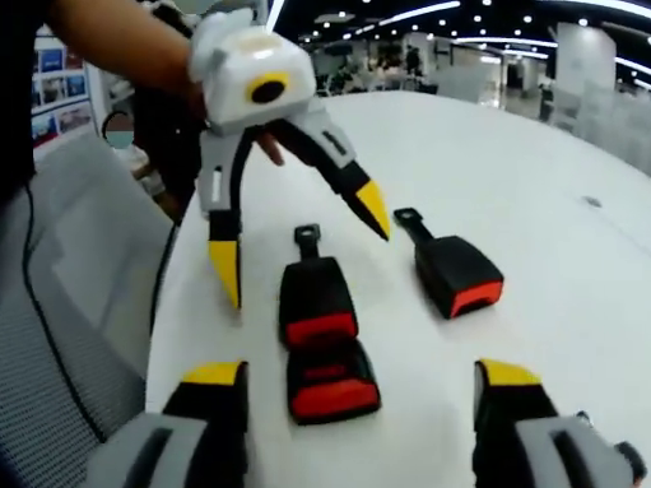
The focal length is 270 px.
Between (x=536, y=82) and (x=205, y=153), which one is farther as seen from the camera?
(x=536, y=82)

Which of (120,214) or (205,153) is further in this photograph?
(120,214)

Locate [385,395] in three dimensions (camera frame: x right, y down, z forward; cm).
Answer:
(3.5, 9.2, 14.1)

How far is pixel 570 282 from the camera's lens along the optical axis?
0.17 meters

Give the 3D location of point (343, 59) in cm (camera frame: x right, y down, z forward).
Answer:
(30.0, -399.1, 482.4)

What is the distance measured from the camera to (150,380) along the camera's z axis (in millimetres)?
161

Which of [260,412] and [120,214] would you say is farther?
[120,214]

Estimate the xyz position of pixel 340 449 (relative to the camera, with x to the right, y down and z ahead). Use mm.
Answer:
(6, 114, 118)

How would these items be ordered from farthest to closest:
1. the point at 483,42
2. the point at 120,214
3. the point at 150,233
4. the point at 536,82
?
1. the point at 483,42
2. the point at 536,82
3. the point at 150,233
4. the point at 120,214

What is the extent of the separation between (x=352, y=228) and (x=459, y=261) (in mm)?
130

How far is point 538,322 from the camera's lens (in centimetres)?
15.4

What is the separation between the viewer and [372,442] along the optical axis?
0.389 feet

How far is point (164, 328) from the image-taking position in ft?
0.67

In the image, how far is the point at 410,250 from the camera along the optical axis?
246 mm

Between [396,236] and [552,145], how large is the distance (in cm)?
65.1

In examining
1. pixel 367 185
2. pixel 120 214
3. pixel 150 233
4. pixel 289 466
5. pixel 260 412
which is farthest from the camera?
pixel 150 233

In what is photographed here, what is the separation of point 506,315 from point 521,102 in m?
5.71

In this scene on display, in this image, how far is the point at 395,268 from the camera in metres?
0.23

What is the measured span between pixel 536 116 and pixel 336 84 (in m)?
3.94

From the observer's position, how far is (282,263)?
0.26 metres

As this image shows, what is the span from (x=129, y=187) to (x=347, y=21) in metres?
6.32

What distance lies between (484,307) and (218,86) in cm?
24.1

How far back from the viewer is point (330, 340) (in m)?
0.16
